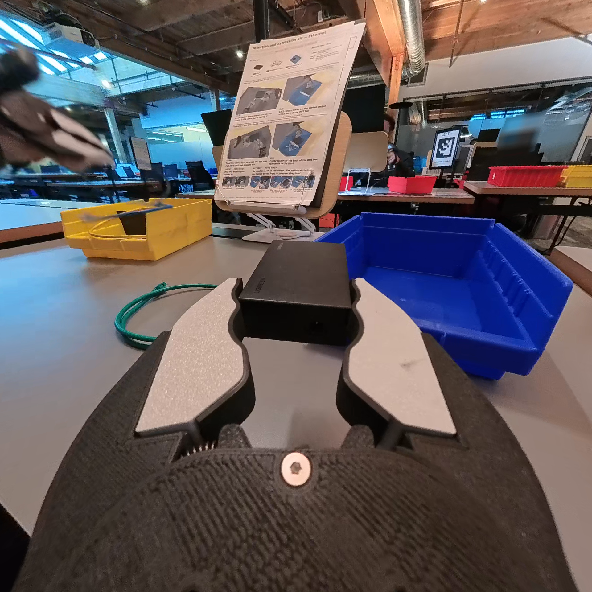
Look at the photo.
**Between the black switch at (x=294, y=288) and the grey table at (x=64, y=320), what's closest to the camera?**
The black switch is closest.

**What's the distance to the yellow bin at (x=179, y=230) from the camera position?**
I'd say 60.7 cm.

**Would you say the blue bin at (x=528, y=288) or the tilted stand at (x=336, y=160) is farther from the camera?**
The tilted stand is further.

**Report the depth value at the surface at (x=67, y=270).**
That's 50.1 cm.

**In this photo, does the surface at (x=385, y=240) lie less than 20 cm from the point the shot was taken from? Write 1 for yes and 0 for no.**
0

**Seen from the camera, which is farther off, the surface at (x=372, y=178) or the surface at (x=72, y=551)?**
Probably the surface at (x=372, y=178).

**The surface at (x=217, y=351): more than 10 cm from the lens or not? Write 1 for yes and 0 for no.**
0

